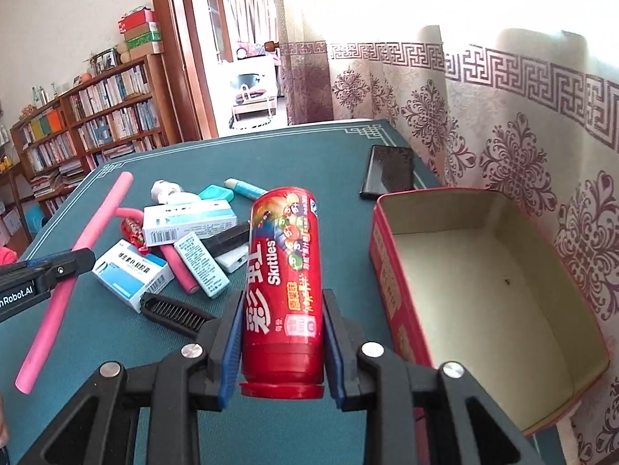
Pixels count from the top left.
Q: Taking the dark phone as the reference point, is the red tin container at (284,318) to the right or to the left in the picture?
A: Left.
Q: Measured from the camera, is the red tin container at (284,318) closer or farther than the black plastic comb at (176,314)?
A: Closer.
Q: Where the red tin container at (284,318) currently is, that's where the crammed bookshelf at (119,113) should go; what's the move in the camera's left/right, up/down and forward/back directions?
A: Right 1.137 m / down 0.833 m / back 1.498 m.
